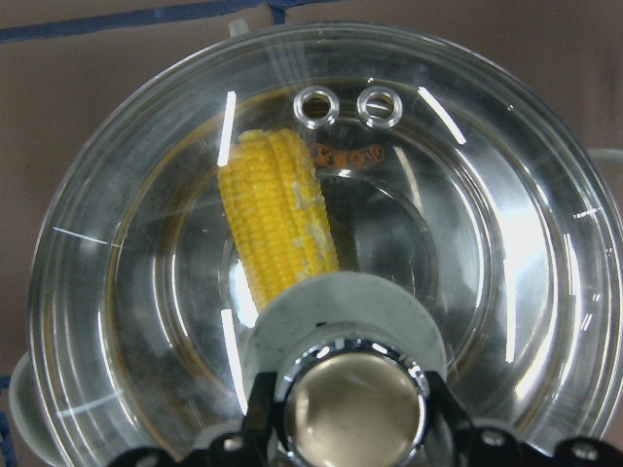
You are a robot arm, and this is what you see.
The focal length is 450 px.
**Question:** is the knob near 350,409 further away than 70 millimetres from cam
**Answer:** Yep

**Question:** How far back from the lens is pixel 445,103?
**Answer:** 202 millimetres

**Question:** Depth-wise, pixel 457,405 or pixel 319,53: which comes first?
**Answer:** Pixel 457,405

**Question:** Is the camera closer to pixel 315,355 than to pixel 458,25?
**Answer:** Yep

